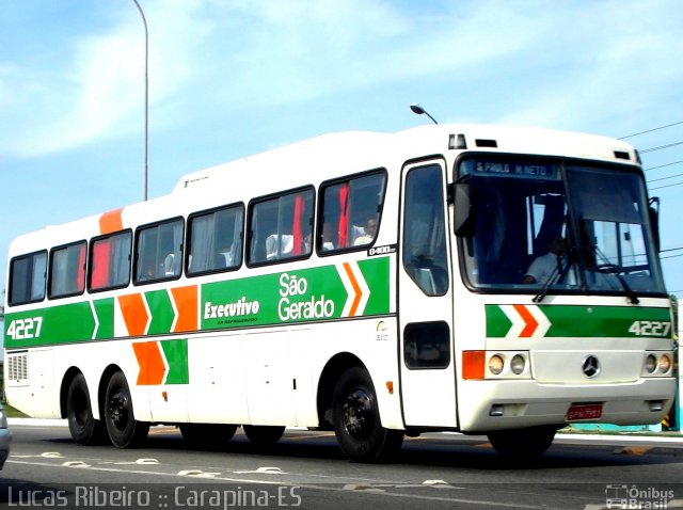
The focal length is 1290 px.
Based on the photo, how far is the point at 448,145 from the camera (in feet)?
43.5

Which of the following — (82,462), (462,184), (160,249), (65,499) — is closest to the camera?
(65,499)

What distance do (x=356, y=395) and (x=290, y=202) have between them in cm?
281

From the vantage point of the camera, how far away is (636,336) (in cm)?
1352

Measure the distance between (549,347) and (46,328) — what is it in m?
11.5

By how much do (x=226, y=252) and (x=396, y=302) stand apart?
13.5 feet

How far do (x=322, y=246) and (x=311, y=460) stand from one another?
2607 mm

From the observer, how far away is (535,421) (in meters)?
13.0

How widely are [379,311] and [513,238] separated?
1.77 meters

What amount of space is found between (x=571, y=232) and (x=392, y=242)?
74.3 inches

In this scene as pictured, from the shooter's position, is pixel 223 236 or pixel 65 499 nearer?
pixel 65 499

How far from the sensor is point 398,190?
1384 cm

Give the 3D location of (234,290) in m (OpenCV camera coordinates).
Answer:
(-1.39, 0.46, 16.81)

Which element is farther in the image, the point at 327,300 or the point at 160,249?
the point at 160,249

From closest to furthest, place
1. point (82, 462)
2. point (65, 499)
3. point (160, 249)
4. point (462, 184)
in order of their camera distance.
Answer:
point (65, 499), point (462, 184), point (82, 462), point (160, 249)

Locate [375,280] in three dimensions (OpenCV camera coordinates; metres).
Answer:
(0.36, 0.27, 14.04)

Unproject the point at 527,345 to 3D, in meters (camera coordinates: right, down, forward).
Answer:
(1.84, 0.89, 12.83)

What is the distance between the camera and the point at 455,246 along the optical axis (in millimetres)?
12961

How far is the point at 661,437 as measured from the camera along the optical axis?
20766 mm

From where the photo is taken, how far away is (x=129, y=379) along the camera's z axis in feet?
63.5

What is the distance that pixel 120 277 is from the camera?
65.7ft

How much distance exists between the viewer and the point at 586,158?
45.4 ft

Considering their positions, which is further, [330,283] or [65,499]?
[330,283]
